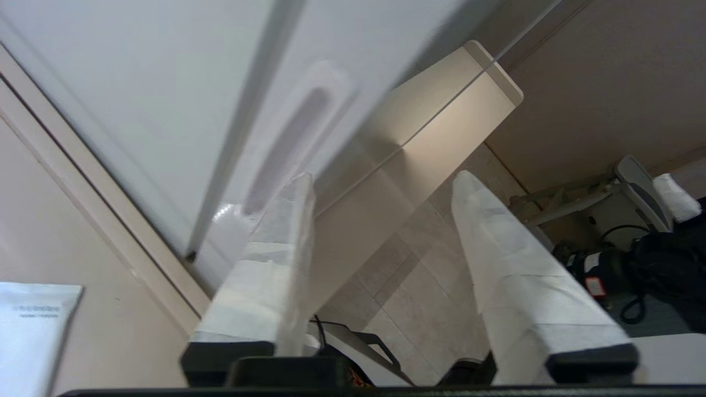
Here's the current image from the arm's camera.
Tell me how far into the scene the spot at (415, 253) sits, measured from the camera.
It's about 172.3 centimetres away.
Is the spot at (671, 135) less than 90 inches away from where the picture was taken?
yes
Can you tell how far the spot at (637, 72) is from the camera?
Approximately 157.1 centimetres.
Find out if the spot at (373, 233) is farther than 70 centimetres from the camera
no
